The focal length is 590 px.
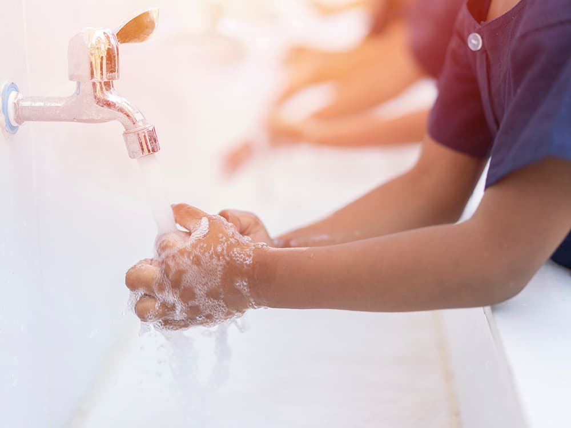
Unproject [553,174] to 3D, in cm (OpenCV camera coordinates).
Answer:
(21, -3, 47)

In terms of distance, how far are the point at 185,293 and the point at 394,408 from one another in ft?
1.30

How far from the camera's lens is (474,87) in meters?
0.77

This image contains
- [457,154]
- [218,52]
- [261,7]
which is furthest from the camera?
[261,7]

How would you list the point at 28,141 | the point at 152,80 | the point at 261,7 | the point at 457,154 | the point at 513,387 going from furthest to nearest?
the point at 261,7 → the point at 152,80 → the point at 457,154 → the point at 28,141 → the point at 513,387

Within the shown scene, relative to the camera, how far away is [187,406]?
2.60 feet

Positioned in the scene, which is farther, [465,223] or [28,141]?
[28,141]

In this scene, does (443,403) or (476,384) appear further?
(443,403)

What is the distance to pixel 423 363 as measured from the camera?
0.92 meters

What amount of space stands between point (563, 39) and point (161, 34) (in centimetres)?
75

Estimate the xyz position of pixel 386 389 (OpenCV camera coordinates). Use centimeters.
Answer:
(15, 26, 86)

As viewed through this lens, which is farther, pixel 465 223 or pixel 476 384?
pixel 476 384

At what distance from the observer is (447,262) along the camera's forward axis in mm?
518

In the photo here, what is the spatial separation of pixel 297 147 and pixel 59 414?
43.8 inches

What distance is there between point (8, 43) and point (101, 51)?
0.41 feet

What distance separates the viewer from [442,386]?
0.86m

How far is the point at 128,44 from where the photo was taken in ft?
2.84

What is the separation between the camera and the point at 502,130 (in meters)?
0.52

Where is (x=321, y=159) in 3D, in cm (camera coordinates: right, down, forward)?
(10, -16, 169)

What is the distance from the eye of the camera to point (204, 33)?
4.20 feet

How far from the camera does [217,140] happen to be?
144cm

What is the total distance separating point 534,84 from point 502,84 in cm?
14

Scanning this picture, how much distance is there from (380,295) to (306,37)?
4.94 feet
